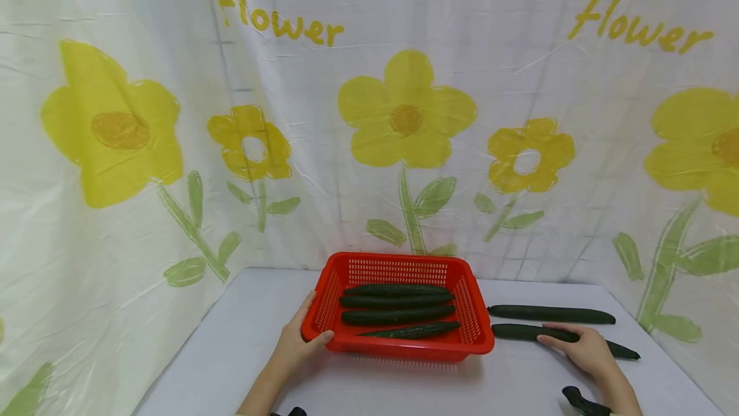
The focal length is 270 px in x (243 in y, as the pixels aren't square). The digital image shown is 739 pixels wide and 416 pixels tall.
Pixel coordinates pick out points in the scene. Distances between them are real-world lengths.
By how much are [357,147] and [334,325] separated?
43.4 centimetres

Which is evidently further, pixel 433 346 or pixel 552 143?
pixel 552 143

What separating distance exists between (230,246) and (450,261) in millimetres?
561

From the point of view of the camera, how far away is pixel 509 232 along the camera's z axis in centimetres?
66.2

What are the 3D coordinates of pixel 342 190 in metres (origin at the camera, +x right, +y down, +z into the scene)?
(-0.073, -0.046, 0.639)

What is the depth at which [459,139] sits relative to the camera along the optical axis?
0.56 m

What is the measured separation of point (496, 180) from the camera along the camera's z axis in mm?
605

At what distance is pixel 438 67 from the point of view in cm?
50.1

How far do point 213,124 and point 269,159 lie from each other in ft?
0.42

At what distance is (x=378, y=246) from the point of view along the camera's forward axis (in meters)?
0.72

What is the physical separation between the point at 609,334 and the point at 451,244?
388 millimetres

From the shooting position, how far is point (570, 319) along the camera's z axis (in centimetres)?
63.6

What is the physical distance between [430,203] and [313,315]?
371 millimetres

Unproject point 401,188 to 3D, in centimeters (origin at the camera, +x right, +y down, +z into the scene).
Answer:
(6.2, -5.0, 62.2)

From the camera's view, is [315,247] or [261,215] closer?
[261,215]

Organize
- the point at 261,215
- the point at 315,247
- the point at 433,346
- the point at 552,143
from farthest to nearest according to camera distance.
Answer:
the point at 315,247 → the point at 261,215 → the point at 552,143 → the point at 433,346

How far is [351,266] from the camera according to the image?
2.274 feet

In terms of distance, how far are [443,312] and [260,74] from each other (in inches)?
26.13

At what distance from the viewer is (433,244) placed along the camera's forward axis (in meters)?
0.71

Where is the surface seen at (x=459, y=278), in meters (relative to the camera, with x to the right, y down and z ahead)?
(0.205, 0.186, 0.651)

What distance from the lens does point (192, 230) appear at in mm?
564

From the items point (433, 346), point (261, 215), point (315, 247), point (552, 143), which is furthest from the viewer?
point (315, 247)

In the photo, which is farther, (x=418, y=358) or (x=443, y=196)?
(x=443, y=196)
